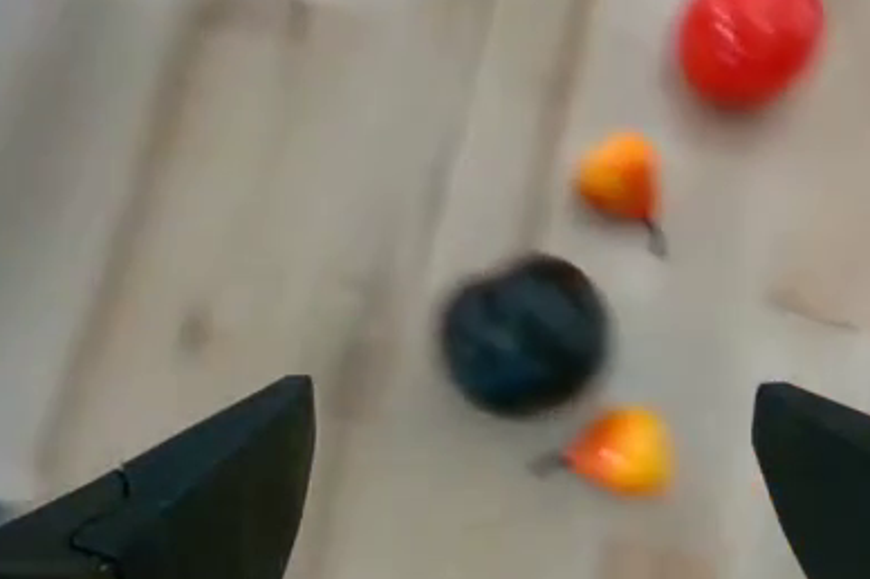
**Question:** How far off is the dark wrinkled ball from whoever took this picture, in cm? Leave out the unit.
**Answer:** 22.2

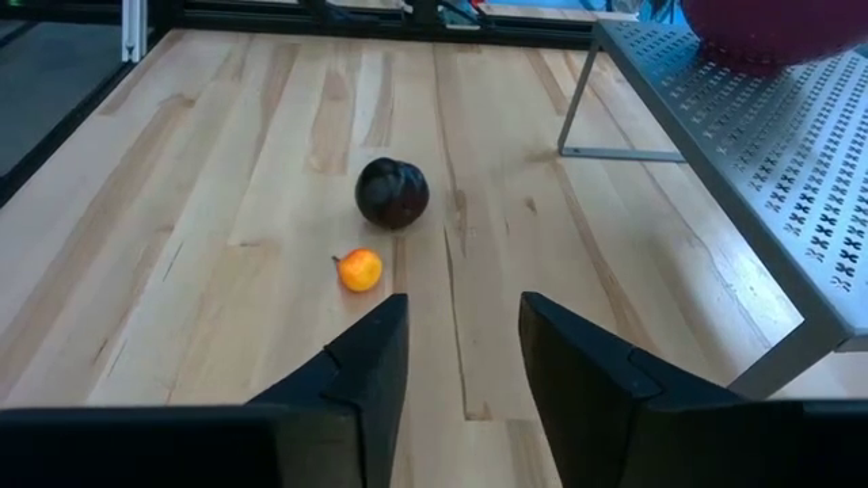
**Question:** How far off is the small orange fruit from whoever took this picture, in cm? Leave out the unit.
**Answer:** 31.5

